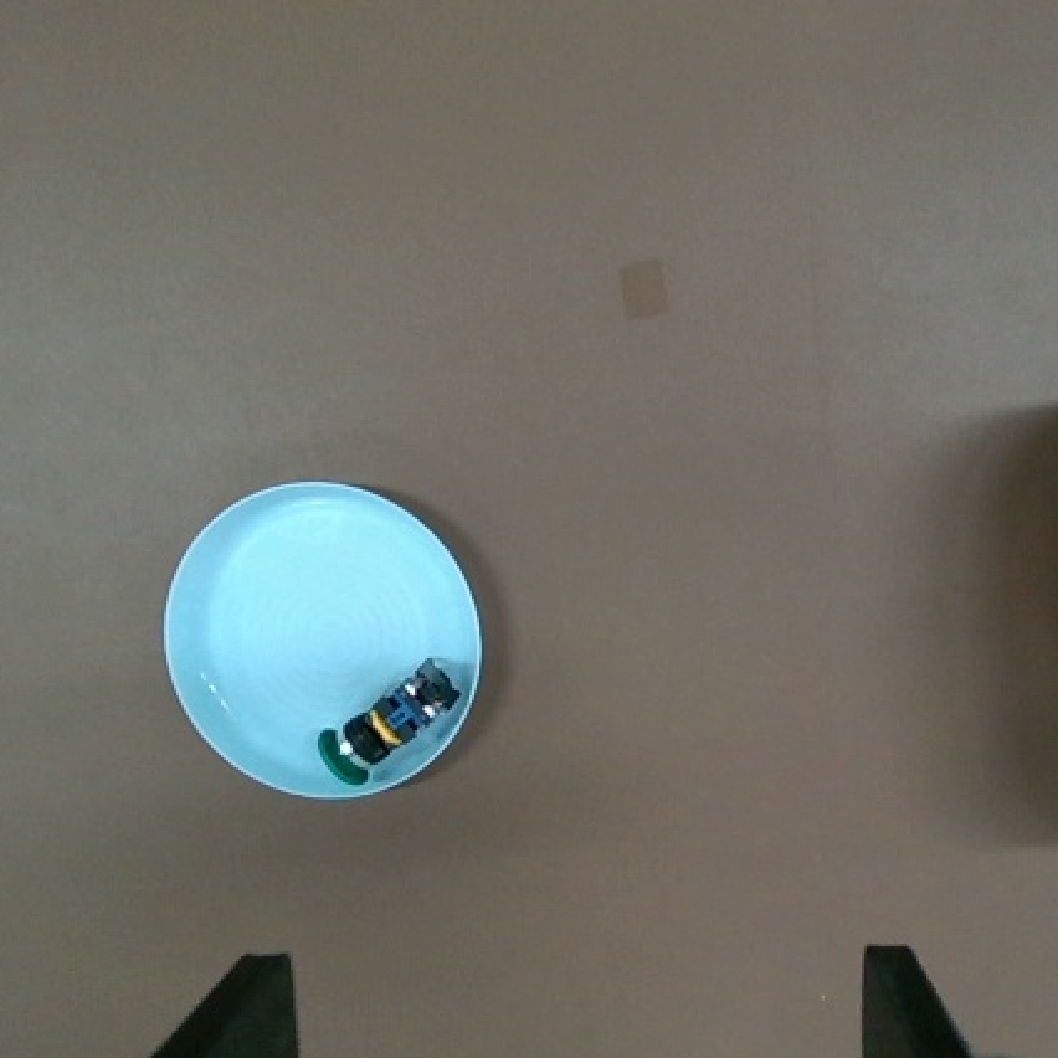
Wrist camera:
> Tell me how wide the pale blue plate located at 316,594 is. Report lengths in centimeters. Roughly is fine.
18 cm
